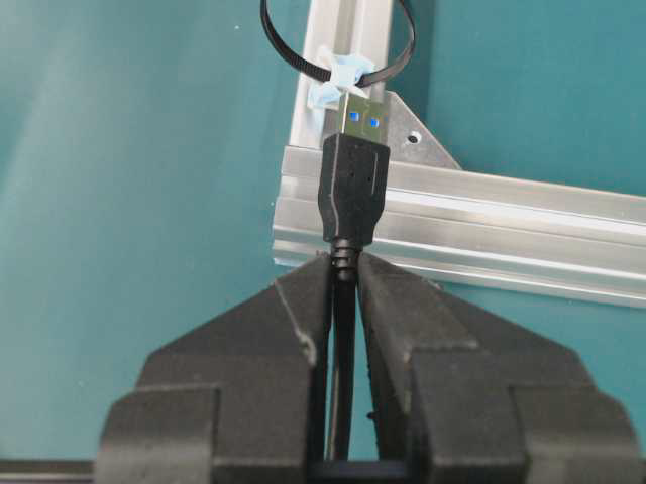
[request] Distance of the spot at <122, 15> from the lens?
[reply] 26.5 centimetres
[request] Distance of the spot at <109, 28> from the lens?
[reply] 26.3 centimetres
[request] Distance of the spot at <305, 175> from the lens?
[reply] 21.4 centimetres
[request] Distance of the spot at <550, 131> from the lens?
[reply] 26.0 centimetres
[request] Distance of the spot at <548, 395> from the lens?
[reply] 8.1 centimetres
[request] Distance of the spot at <497, 300> from the lens?
[reply] 23.4 centimetres
[request] Kindly provide the distance between the spot at <497, 300> and the spot at <109, 28>.
[reply] 18.4 centimetres
